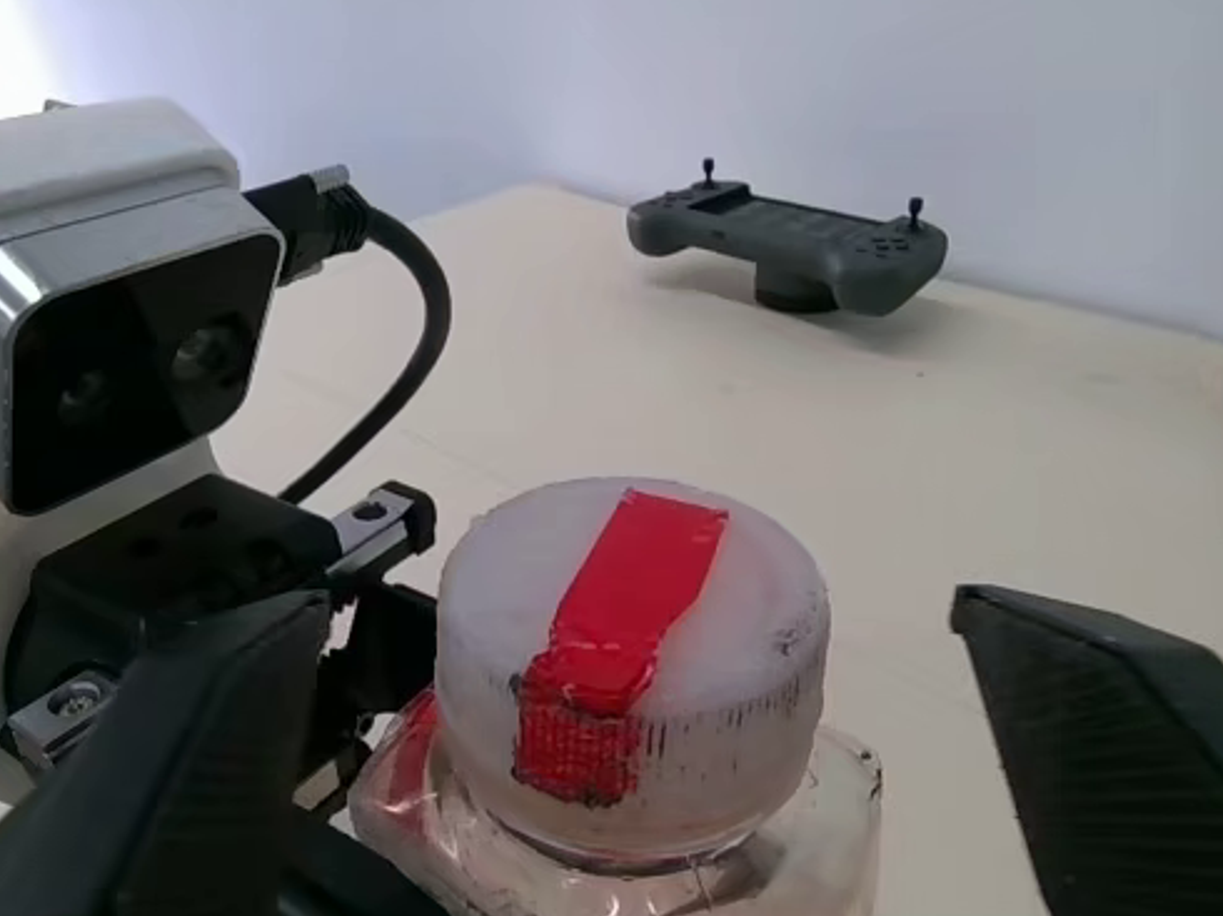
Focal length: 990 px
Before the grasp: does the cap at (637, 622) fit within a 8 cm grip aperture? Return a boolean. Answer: True
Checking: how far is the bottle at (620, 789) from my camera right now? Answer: ~8.7 cm.
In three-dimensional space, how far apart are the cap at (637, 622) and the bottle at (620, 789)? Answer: ~1.5 cm.
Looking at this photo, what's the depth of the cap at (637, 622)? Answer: ~8.8 cm.
